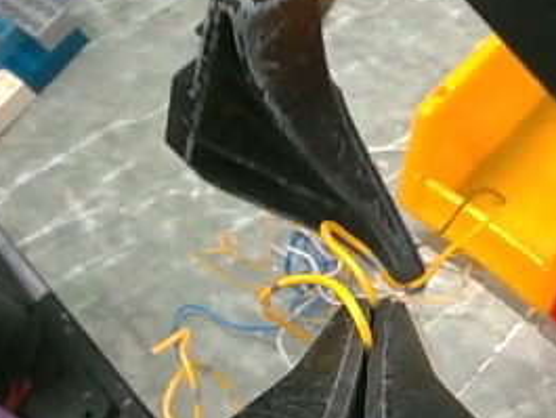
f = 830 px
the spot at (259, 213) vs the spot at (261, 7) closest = the spot at (261, 7)
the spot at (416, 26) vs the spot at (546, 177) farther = the spot at (416, 26)
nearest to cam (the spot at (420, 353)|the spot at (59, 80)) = the spot at (420, 353)
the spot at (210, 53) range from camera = 18.6 cm
